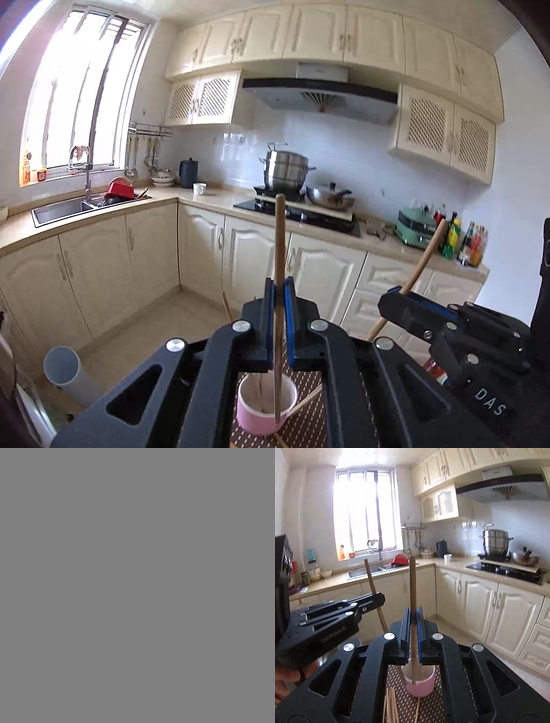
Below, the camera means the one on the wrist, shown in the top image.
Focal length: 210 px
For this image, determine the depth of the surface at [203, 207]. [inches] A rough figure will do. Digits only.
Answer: 54
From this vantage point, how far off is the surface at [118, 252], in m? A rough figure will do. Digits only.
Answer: 1.08
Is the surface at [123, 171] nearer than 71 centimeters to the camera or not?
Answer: no
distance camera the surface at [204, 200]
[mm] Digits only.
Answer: 1432
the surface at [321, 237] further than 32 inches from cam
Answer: yes
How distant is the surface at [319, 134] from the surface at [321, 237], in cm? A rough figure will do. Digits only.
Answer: 97
